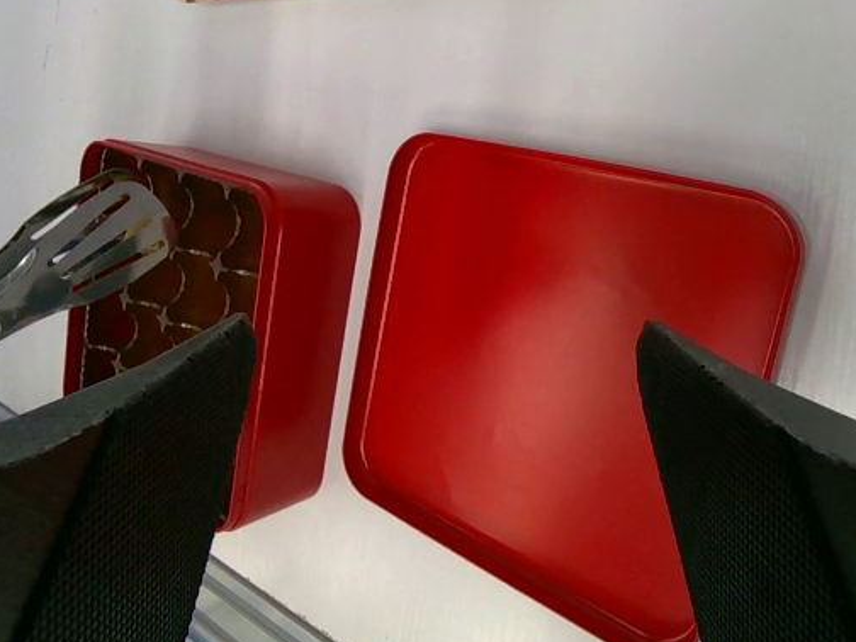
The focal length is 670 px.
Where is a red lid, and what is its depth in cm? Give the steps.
Position in the image: (527, 264)
Edge pixels: (521, 590), (606, 165)
Apparent size = √((606 − 521)² + (590 − 165)²) = 433 px
Actual size ≈ 18.8 cm
Distance from the camera = focal length × actual size ÷ apparent size = 670 × 18.8 ÷ 433 = 29.1 cm
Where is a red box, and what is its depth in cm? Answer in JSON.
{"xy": [267, 235], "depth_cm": 30.7}
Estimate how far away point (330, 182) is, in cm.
36.1
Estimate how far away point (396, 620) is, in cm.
34.4
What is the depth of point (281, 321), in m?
0.318
